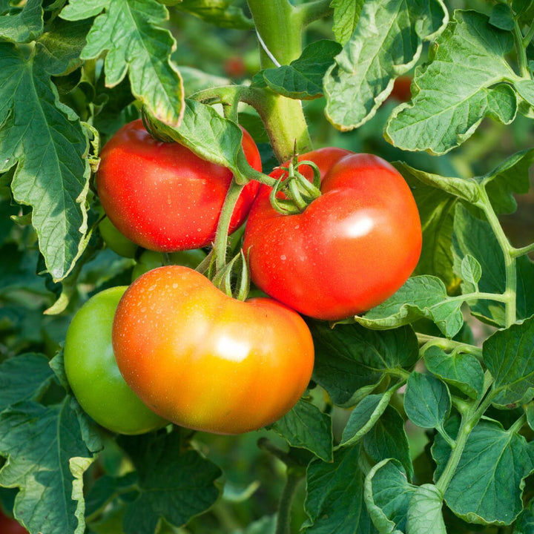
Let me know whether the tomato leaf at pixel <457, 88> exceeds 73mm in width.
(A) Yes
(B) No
B
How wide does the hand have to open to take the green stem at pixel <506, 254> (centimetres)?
0.4cm
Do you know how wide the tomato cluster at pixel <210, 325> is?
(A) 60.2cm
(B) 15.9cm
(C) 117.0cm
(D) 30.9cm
B
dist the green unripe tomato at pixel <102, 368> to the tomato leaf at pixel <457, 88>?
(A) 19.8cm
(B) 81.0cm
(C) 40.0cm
A
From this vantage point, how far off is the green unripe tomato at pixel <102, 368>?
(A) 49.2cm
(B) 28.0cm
A
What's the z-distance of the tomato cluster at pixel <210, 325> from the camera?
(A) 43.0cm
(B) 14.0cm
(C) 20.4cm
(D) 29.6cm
A
